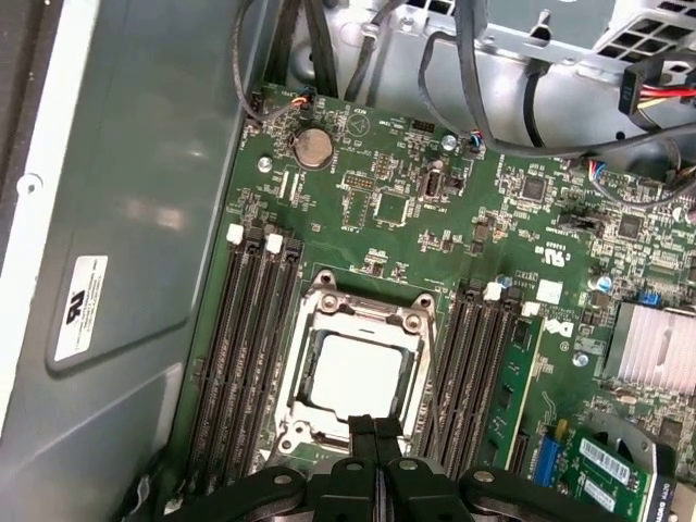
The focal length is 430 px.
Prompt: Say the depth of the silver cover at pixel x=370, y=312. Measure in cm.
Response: 23.0 centimetres

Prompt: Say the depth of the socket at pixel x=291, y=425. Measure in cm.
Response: 23.1 centimetres

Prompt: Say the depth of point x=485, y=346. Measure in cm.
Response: 23.2 centimetres

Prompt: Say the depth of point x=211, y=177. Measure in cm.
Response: 21.2 centimetres

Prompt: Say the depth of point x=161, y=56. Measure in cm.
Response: 13.6 centimetres

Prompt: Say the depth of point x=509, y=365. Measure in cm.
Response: 22.4 centimetres

